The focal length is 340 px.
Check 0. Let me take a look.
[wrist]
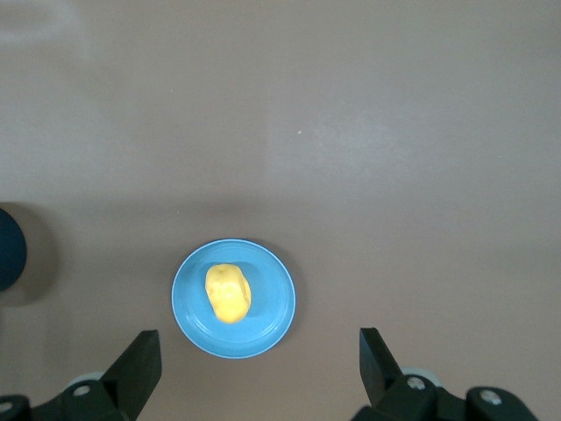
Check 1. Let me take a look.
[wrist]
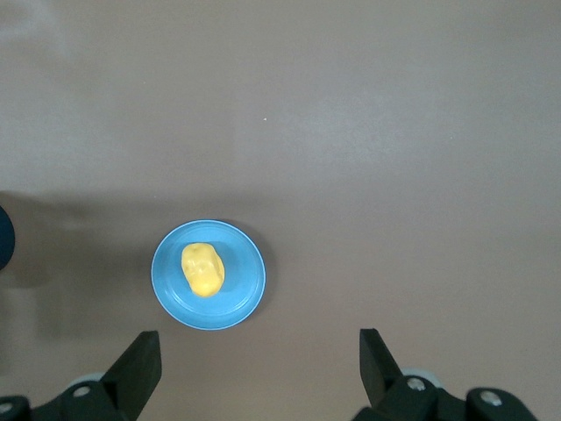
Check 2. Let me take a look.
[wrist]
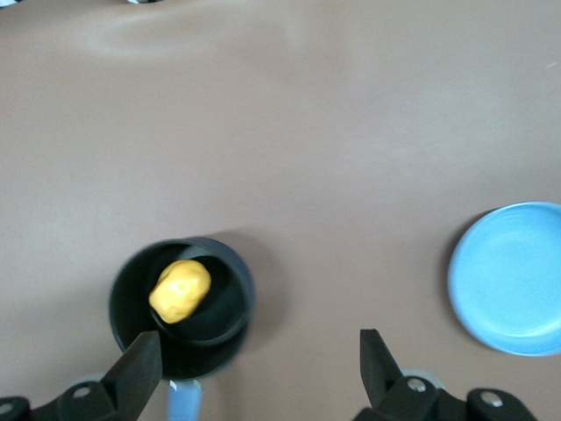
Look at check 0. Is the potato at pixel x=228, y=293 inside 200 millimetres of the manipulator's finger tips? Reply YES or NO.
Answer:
NO
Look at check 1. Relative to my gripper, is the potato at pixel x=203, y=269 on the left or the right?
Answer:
With respect to the fingers, the potato at pixel x=203, y=269 is located on the left.
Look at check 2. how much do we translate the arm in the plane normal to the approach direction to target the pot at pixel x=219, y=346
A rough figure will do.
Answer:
The in-plane displacement between the gripper axis and the pot at pixel x=219, y=346 amounts to 71 millimetres left and 153 millimetres down.
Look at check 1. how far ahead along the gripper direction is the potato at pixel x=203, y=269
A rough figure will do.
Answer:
Along the gripper's pointing direction, the potato at pixel x=203, y=269 lies ahead of the fingertips by 378 millimetres.
